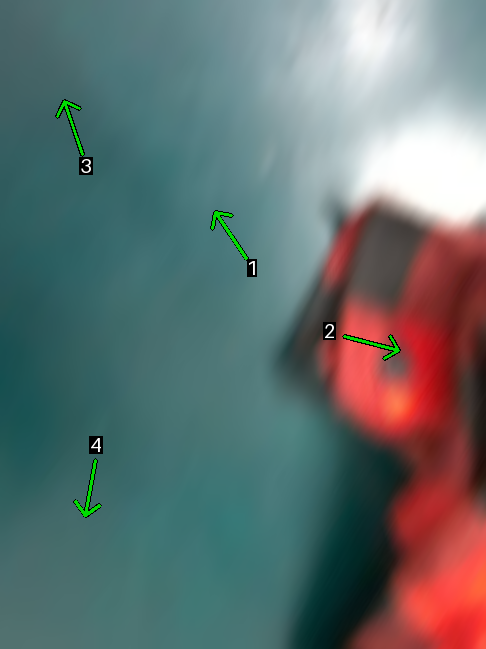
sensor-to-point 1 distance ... 154 mm
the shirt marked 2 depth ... 159 mm
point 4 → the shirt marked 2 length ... 105 mm
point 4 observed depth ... 158 mm
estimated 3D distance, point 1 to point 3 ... 49 mm
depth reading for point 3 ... 139 mm
